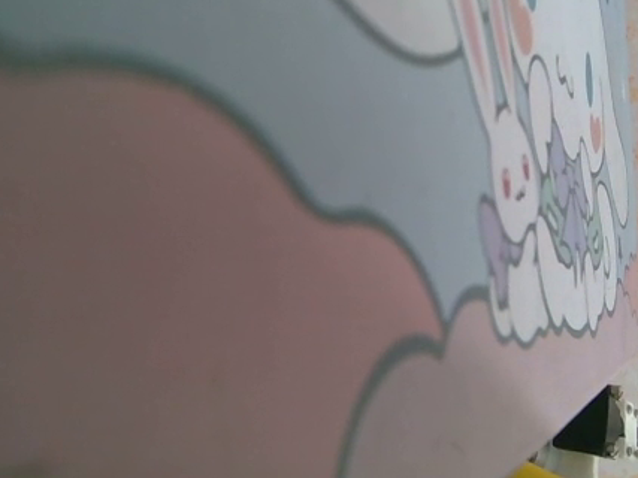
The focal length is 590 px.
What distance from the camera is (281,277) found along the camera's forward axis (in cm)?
5.2

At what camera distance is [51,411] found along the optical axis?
0.125 ft

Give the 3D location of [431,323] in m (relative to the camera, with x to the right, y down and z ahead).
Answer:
(0.013, 0.010, 0.068)

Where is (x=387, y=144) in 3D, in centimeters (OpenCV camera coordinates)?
(0.8, -1.0, 6.4)

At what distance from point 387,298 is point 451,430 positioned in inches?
0.79

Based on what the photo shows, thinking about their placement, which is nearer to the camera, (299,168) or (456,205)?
(299,168)

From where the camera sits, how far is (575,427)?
0.182 m

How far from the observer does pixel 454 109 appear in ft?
0.250

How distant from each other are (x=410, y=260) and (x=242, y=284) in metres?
0.023

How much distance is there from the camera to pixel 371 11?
0.205ft

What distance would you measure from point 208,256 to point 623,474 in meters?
0.708

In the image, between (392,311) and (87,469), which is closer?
(87,469)

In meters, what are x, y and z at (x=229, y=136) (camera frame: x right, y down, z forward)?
(-0.007, -0.008, 0.048)

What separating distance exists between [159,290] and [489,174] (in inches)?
2.17

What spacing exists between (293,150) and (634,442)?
0.186 metres

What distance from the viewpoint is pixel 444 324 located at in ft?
0.230

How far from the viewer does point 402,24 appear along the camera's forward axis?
6.7cm

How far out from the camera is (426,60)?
2.80 inches

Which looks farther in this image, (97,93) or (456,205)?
(456,205)

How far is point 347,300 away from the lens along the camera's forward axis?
0.189 ft

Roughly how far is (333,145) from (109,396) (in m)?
0.030
